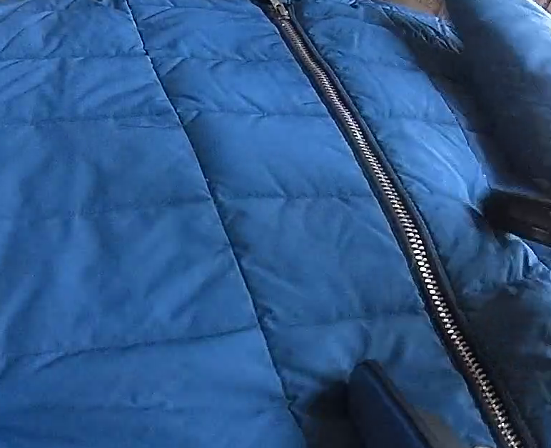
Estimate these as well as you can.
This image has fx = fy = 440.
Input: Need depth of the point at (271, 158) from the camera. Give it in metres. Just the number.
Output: 0.184
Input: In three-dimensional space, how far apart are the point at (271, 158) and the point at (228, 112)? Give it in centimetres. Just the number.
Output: 3.4
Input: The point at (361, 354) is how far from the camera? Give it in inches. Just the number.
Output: 5.2
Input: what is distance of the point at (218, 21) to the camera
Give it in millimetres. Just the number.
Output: 254
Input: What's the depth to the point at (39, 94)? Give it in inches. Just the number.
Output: 7.0
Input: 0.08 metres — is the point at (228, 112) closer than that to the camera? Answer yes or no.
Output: no
